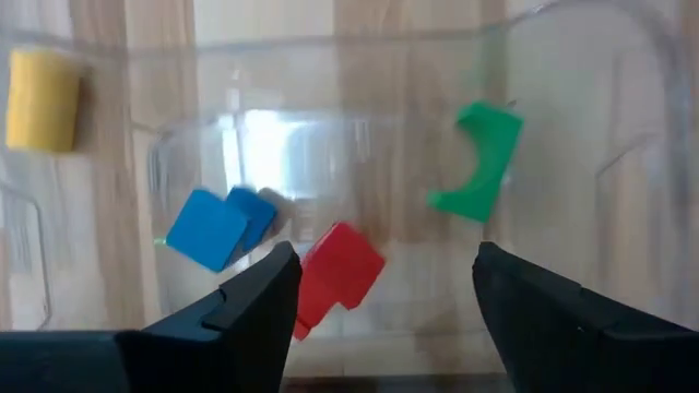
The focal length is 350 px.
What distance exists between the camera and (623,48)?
8.42 inches

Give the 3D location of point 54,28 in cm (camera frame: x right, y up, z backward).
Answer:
(-18.5, 10.6, -21.7)

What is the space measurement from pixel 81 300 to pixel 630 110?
0.369 metres

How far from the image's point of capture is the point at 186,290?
227 millimetres

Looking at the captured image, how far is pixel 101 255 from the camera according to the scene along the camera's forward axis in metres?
0.226

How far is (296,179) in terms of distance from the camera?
221mm

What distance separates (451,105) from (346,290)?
13.1 centimetres

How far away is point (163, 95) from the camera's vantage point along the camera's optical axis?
0.219 m

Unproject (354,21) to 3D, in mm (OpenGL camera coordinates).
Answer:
(1, 109, -215)

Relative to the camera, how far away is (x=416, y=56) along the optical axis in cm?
21.6

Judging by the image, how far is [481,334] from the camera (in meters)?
0.226

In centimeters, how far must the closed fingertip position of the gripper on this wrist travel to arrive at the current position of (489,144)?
11.6

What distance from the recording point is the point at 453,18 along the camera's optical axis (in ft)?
0.702

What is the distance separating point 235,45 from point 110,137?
9.8 cm

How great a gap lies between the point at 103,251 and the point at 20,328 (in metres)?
0.076

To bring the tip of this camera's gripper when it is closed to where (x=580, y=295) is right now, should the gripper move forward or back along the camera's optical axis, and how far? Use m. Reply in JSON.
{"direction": "back", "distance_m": 0.039}

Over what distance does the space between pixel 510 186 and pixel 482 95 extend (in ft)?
0.193

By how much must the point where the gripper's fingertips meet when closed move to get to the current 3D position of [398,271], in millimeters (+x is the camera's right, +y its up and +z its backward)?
(18, -26, -114)

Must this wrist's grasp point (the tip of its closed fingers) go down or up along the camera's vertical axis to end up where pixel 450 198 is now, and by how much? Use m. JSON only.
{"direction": "up", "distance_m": 0.020}

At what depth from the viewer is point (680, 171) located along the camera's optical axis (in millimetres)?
218

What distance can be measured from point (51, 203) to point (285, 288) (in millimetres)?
225

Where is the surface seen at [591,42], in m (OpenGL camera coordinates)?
(0.146, 0.097, -0.214)
